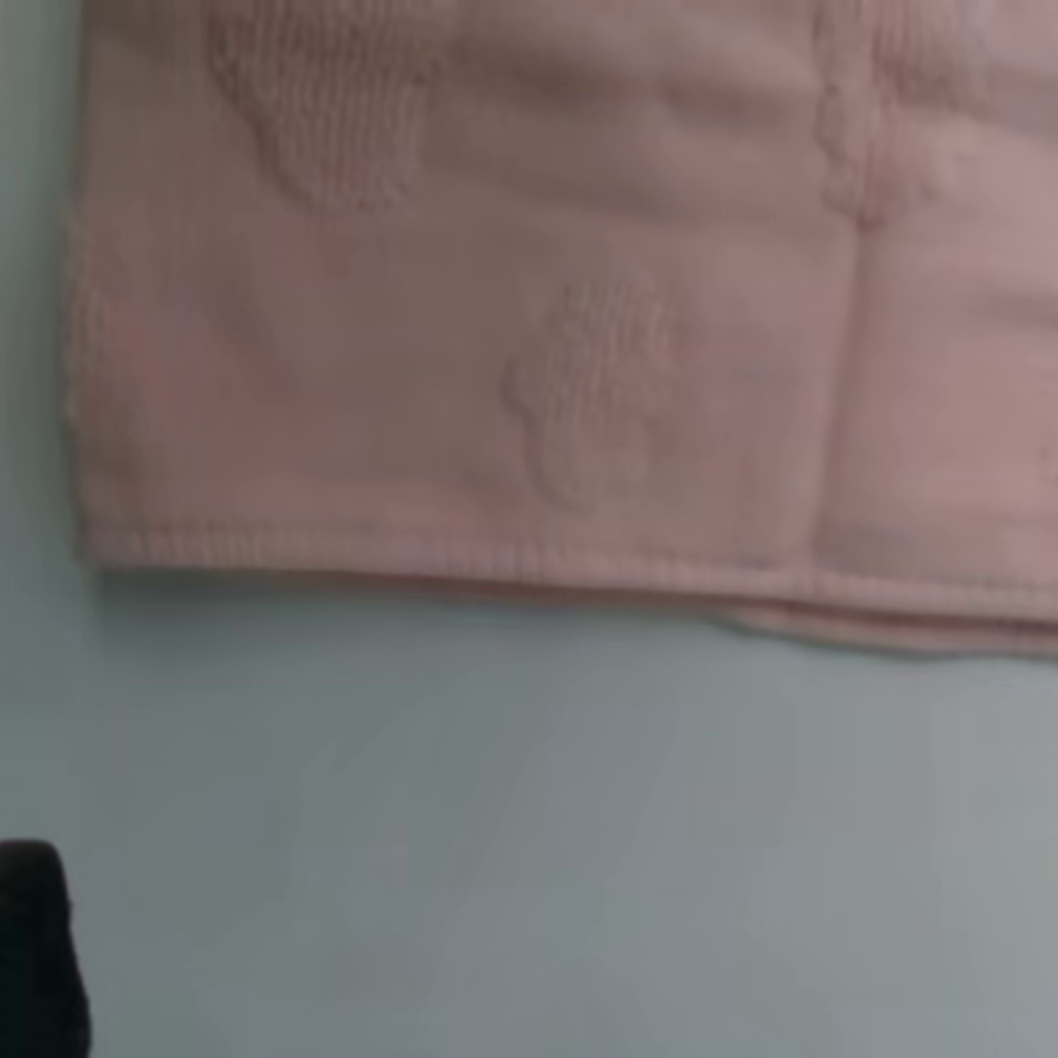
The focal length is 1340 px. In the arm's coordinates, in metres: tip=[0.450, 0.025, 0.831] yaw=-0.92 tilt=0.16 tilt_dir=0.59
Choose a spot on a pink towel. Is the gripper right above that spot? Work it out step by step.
Pink towel: at (816, 318)
Going straight down, the gripper lands at: (541, 576)
Offset right in the image ≈ 0.044 m
Offset up in the image ≈ 0.042 m
Image right, in the arm's axes = (cos(yaw), sin(yaw)) = (cos(-0.92), sin(-0.92)) = (0.606, -0.796)
Image up, in the arm's axes = (-sin(yaw), cos(yaw)) = (0.796, 0.606)
Move = offset right · image right + offset up · image up = 0.044 · (0.606, -0.796) + 0.042 · (0.796, 0.606) = (0.060, -0.010) m
New position = tip + move = (0.450, 0.025) + (0.060, -0.010) = (0.510, 0.015) m
Length of the move = √(0.060² + (-0.010)²) = 0.061 m
Lined up (within 0.02 m)? 0.061 ≥ 0.02, so no
